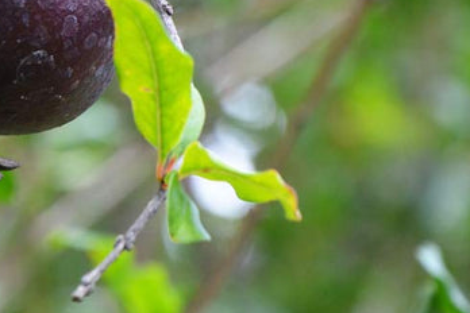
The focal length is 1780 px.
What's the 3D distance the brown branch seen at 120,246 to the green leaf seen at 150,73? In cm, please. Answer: 5 centimeters
